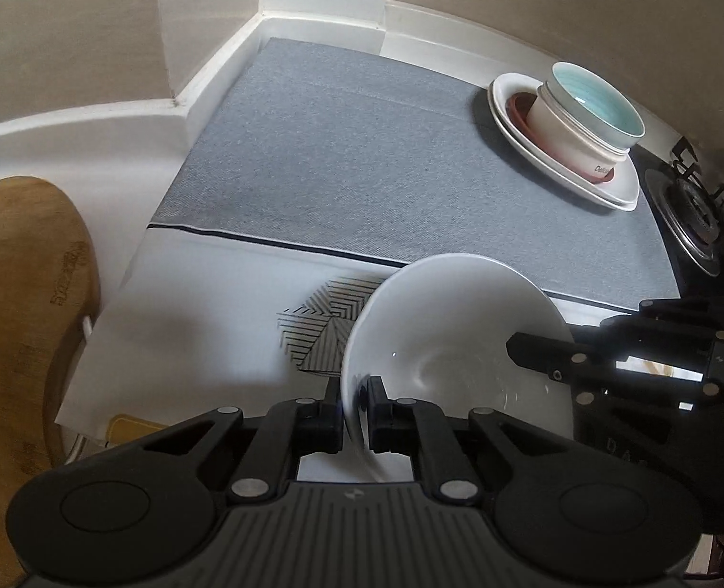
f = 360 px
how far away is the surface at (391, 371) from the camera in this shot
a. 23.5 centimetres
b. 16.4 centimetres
b
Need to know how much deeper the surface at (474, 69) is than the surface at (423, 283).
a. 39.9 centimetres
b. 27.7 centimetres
b
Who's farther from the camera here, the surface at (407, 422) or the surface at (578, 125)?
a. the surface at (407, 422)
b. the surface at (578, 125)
b
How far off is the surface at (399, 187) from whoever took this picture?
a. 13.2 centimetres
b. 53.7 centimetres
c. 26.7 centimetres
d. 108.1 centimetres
c
